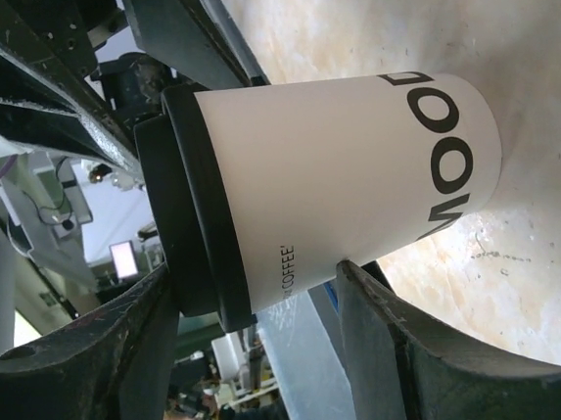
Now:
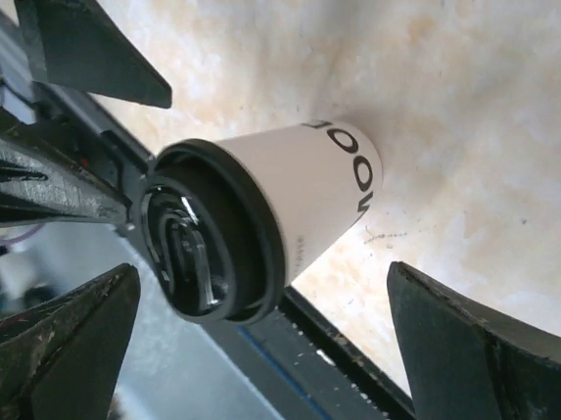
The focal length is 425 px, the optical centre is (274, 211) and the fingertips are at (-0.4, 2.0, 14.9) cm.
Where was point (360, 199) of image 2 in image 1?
[437, 204]
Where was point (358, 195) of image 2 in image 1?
[433, 198]
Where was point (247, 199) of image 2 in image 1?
[188, 171]
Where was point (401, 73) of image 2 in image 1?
out of view
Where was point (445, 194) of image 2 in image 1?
out of view
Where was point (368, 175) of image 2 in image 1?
[463, 169]
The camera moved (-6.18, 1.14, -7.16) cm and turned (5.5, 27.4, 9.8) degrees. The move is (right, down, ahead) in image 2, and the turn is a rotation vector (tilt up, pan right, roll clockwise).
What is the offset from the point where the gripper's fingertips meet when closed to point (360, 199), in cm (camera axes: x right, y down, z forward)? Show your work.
In image 1: (437, 204)
Lens distortion: small
Corrected for the turn = (437, 204) rotated by (-5.5, -27.4, -9.8) degrees = (227, 236)
Shift in x = 227 - 360 = -133 px
Pixels from centre = 227 - 274 = -47 px
Depth = (focal length × move right - pixels from centre × move ahead) / shift = (425 × (-6.18) - (-47) × (-7.16)) / (-133) = (-2626.5 - 336.52) / (-133) = -2963.02 / (-133) = 22.3 cm
Right of the camera = (x - centre x) × depth / focal length = (360 - 274) × 22.3 / 425 = 4.5 cm
Down from the camera = (y - centre y) × depth / focal length = (199 - 211) × 22.3 / 425 = -0.6 cm
From the fingertips = (right, down, depth) - fingertips = (4.5, -0.6, 22.3) - (-0.4, 2.0, 14.9) = (4.9, -2.6, 7.4) cm
Between the fingers? no
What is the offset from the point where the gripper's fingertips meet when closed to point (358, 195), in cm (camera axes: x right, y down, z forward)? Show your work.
In image 1: (433, 198)
Lens distortion: small
Corrected for the turn = (433, 198) rotated by (-5.5, -27.4, -9.8) degrees = (223, 231)
Shift in x = 223 - 358 = -135 px
Pixels from centre = 223 - 274 = -51 px
Depth = (focal length × move right - pixels from centre × move ahead) / shift = (425 × (-6.18) - (-51) × (-7.16)) / (-135) = (-2626.5 - 365.16) / (-135) = -2991.66 / (-135) = 22.2 cm
Right of the camera = (x - centre x) × depth / focal length = (358 - 274) × 22.2 / 425 = 4.4 cm
Down from the camera = (y - centre y) × depth / focal length = (195 - 211) × 22.2 / 425 = -0.8 cm
From the fingertips = (right, down, depth) - fingertips = (4.4, -0.8, 22.2) - (-0.4, 2.0, 14.9) = (4.8, -2.8, 7.3) cm
Between the fingers? no
